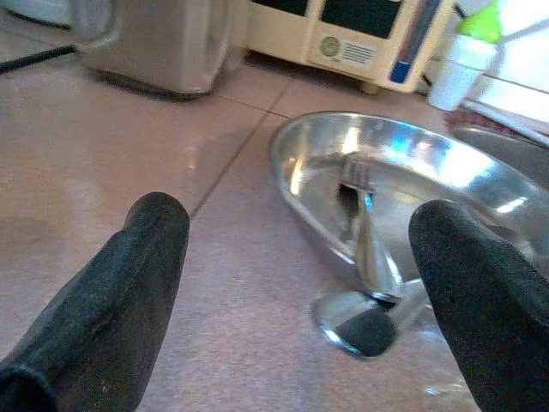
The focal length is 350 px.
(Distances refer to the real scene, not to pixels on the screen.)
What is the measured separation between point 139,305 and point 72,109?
0.223m

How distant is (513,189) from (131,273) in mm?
245

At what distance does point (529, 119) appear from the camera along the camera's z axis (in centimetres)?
49.8

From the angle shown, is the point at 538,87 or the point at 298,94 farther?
the point at 538,87

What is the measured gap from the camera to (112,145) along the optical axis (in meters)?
0.215

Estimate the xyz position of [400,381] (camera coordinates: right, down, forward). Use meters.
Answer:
(0.049, 0.067, 0.134)

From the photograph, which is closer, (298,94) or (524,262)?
(524,262)

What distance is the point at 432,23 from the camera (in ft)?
1.075

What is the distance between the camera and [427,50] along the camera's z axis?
346mm

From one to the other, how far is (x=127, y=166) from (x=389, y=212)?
16.3 centimetres

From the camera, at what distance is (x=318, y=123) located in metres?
0.230

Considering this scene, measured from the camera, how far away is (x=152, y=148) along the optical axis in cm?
22.1

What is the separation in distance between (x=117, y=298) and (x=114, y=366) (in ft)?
0.038

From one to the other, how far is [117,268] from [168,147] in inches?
6.87

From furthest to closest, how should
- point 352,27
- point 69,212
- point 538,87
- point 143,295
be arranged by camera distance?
point 538,87 > point 352,27 > point 69,212 > point 143,295

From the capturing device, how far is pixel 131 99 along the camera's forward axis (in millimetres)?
267

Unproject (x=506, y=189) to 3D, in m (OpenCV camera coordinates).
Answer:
(0.154, -0.013, 0.227)

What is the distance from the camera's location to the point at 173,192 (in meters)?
0.192

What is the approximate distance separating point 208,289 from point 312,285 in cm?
4.8

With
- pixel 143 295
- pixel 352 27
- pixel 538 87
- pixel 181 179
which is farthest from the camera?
pixel 538 87

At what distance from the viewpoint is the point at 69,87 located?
0.261 m

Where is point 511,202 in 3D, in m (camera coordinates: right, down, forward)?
(0.155, -0.004, 0.223)

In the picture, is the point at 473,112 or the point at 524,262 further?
the point at 473,112
